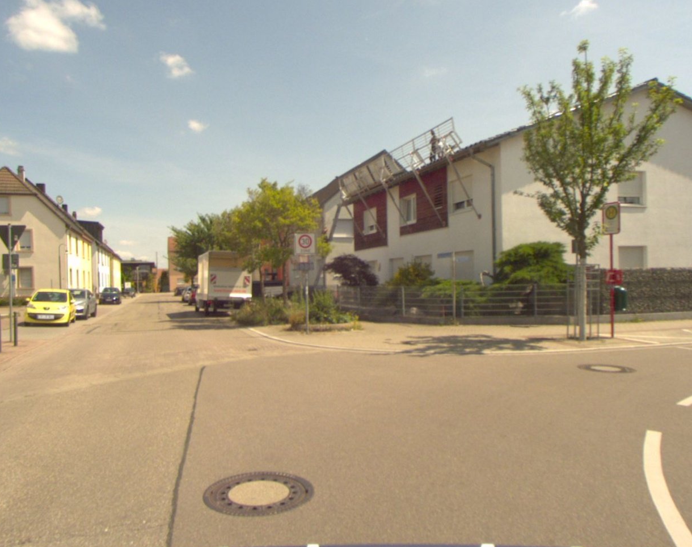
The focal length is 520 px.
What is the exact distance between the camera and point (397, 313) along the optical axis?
18.8 m

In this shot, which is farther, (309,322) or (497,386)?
(309,322)

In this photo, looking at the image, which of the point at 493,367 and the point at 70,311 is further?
the point at 70,311

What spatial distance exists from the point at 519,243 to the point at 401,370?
10.9 m

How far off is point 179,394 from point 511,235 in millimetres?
14191

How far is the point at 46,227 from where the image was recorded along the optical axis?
40212 millimetres

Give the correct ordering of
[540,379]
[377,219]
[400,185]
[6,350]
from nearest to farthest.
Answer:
[540,379]
[6,350]
[400,185]
[377,219]

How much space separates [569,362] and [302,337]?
681 centimetres

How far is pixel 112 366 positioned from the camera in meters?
10.1

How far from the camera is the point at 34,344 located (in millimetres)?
14219

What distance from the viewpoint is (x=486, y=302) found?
661 inches

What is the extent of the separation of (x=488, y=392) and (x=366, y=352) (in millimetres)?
4592

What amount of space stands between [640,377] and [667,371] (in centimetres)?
114

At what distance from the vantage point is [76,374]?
9181 mm

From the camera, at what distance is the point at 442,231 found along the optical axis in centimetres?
2227

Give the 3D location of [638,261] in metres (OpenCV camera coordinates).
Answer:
(11.12, -0.43, 20.63)

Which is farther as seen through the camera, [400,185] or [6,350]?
[400,185]

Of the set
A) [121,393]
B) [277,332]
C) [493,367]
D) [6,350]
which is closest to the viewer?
[121,393]

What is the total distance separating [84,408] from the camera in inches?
257

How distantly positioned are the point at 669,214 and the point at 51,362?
2183 cm

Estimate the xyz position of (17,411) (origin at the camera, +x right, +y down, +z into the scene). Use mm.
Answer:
(-4300, 1801, 6409)

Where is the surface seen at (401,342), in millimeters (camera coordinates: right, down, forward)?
(1351, 1779, 13308)

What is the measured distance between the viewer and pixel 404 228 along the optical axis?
83.9 ft
